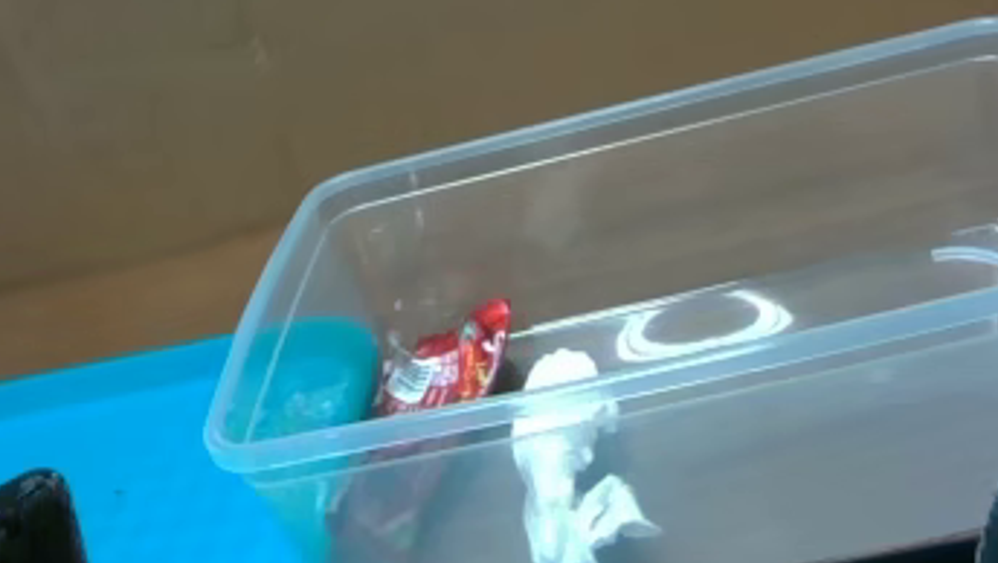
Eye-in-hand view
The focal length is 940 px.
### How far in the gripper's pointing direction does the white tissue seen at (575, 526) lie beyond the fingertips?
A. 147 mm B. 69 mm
A

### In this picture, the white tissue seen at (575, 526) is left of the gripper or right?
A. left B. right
B

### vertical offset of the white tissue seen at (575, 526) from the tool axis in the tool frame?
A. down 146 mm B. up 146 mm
A

